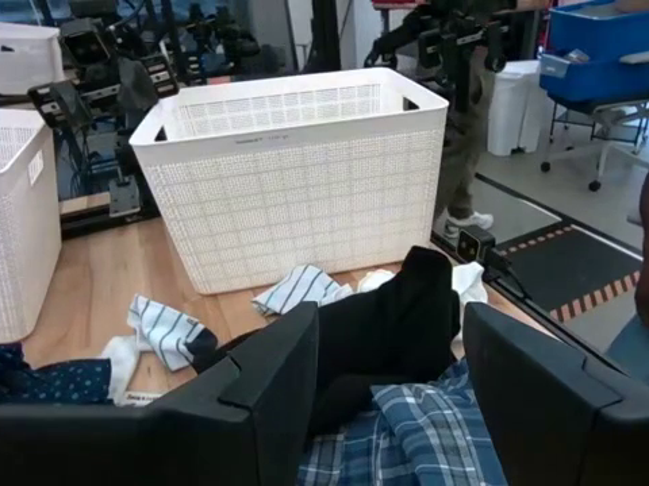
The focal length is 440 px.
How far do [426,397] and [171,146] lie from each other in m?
0.362

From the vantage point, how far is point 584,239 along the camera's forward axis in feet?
6.696

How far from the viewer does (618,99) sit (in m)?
2.282

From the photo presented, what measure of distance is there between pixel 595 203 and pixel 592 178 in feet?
1.087

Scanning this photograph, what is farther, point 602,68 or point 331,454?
point 602,68

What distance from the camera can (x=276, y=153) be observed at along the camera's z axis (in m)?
0.495

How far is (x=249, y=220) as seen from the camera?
0.540m

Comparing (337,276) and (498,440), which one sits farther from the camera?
(337,276)

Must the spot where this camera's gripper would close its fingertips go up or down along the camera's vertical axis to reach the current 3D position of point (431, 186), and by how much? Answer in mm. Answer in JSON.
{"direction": "up", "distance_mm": 92}

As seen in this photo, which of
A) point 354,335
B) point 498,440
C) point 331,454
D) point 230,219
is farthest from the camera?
point 230,219

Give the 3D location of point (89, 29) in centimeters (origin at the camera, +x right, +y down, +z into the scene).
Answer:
(-30.4, -27.9, 58.9)

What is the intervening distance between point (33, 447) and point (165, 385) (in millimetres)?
472

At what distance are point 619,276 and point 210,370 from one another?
2.155 metres

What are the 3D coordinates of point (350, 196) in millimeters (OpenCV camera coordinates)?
(34, -57, 542)

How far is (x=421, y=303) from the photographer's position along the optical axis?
376 mm

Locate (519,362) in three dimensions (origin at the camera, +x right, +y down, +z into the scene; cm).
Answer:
(3.4, 2.1, 7.5)

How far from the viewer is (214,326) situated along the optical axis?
0.543m

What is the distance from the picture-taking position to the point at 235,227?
0.543 m

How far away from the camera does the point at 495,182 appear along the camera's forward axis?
102.56 inches

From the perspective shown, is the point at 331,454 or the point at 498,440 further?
the point at 331,454

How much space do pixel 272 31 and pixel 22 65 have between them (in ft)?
6.199

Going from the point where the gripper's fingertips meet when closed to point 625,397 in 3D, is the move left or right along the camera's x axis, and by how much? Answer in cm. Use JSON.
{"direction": "right", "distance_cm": 2.4}

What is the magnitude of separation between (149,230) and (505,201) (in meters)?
2.118

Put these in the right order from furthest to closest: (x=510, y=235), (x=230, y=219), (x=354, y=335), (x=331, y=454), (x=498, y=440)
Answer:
(x=510, y=235) > (x=230, y=219) > (x=354, y=335) > (x=331, y=454) > (x=498, y=440)

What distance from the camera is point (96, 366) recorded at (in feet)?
1.478

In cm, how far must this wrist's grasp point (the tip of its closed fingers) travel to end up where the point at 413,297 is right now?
28.2

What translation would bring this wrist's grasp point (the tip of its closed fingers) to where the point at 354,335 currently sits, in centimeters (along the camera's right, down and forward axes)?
(0.9, 6.1, 27.2)
